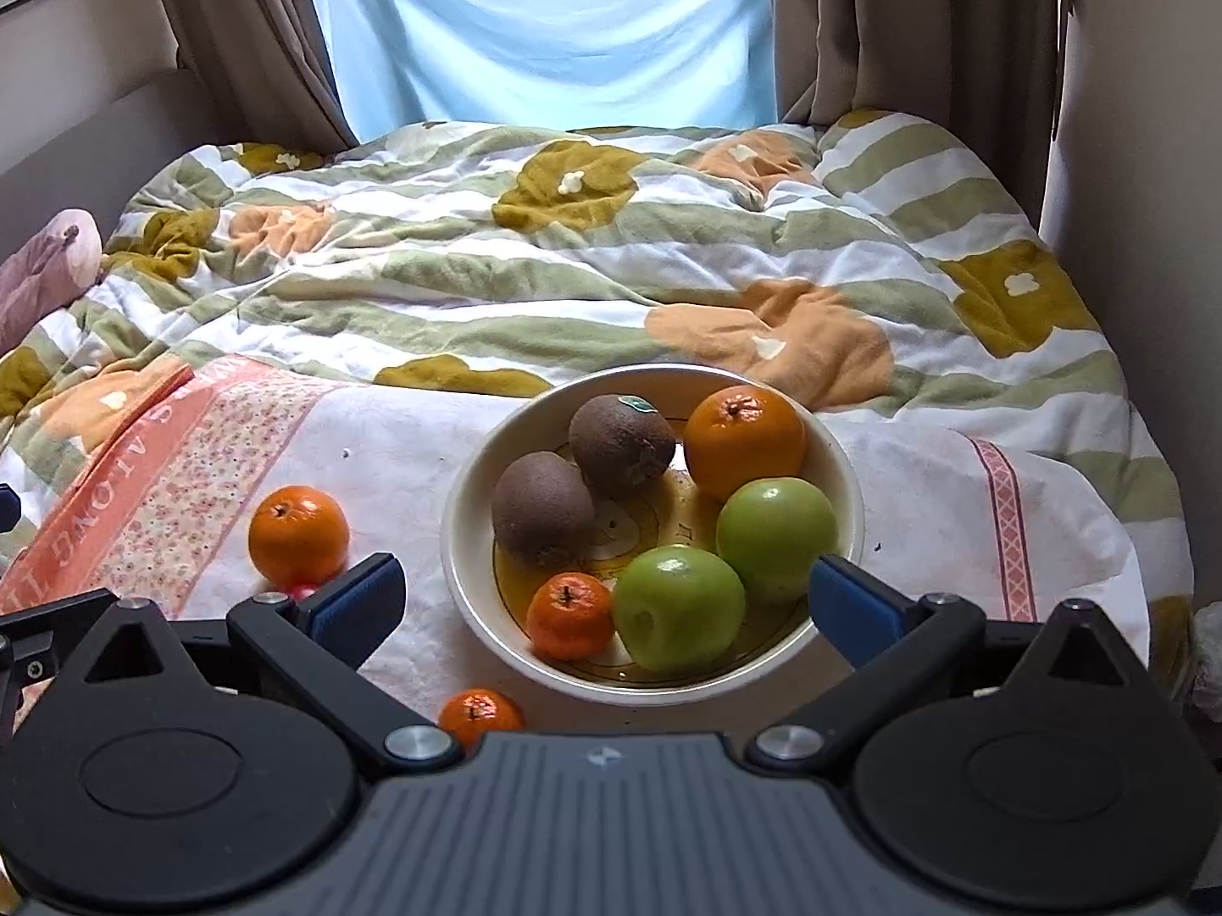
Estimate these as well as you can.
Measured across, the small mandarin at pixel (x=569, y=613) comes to 3.6 centimeters.
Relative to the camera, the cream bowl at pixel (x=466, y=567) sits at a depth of 27.9 centimeters.
